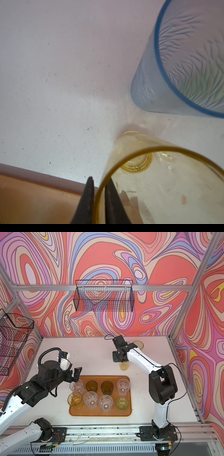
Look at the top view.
The 3D distance between the spot at pixel [35, 207] and the spot at pixel [60, 56] comes to 24.8 centimeters.
The estimated depth of the spot at pixel [125, 82] from the camera is 21.3 centimeters.
The spot at pixel [57, 12] appears at a camera distance of 21.4 centimeters.
The straight-line distance between the spot at pixel [121, 57] and the spot at pixel [27, 111] is 18.5 centimeters.
From the viewpoint of this photo, the spot at pixel [121, 57] is 21.4 centimeters away.
From where the picture was taken, the spot at pixel [78, 136] is about 20.9 centimeters away.
The distance between the lens and the spot at pixel [27, 111] is 20.7 centimeters.
From where the picture was taken, the spot at pixel [60, 56] is about 21.1 centimeters away.
